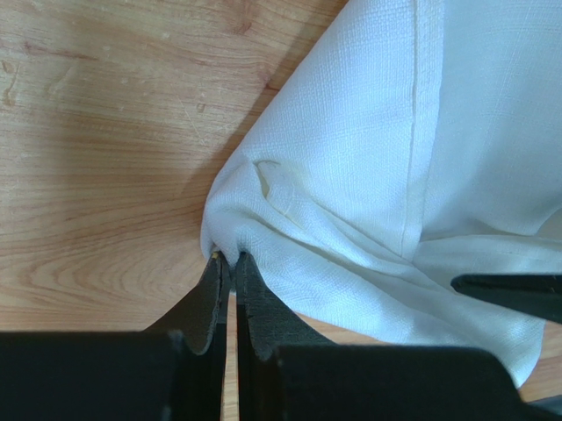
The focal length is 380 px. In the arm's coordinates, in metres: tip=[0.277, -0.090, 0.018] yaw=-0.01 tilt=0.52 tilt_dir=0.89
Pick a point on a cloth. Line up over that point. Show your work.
Cloth: at (410, 177)
Where the gripper would land: (219, 237)
Error right in the picture ≈ 0.090 m
Error up in the picture ≈ 0.021 m
Picture right, in the arm's axes = (cos(yaw), sin(yaw)) = (cos(-0.01), sin(-0.01)) = (1.000, -0.010)
Picture up, in the arm's axes = (-sin(yaw), cos(yaw)) = (0.010, 1.000)
Move = error right * picture right + error up * picture up = 0.090 * (1.000, -0.010) + 0.021 * (0.010, 1.000) = (0.090, 0.020) m
New position = tip + move = (0.277, -0.090) + (0.090, 0.020) = (0.367, -0.070) m
Distance to move = sqrt(0.090^2 + 0.020^2) = 0.092 m
Already lined up (within 0.02 m)? 0.092 >= 0.02, so no
